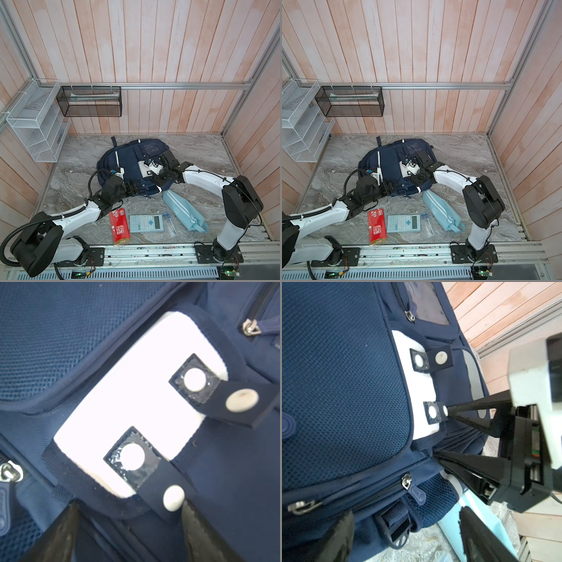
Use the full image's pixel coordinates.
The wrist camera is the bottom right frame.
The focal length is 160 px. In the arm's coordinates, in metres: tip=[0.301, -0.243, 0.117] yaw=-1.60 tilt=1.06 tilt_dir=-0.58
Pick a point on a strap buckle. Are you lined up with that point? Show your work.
Strap buckle: at (395, 526)
Spot straight below the gripper: (371, 511)
Error right in the picture ≈ 0.025 m
Error up in the picture ≈ -0.012 m
Picture right, in the arm's axes = (cos(yaw), sin(yaw)) = (cos(-1.60), sin(-1.60)) = (-0.029, -1.000)
Picture up, in the arm's axes = (-sin(yaw), cos(yaw)) = (1.000, -0.029)
Move = error right × picture right + error up × picture up = 0.025 × (-0.029, -1.000) + (-0.012) × (1.000, -0.029) = (-0.013, -0.025) m
New position = tip + move = (0.301, -0.243) + (-0.013, -0.025) = (0.288, -0.268) m
Distance to move = √((-0.013)² + (-0.025)²) = 0.028 m
Lined up (within 0.02 m)? 0.028 ≥ 0.02, so no
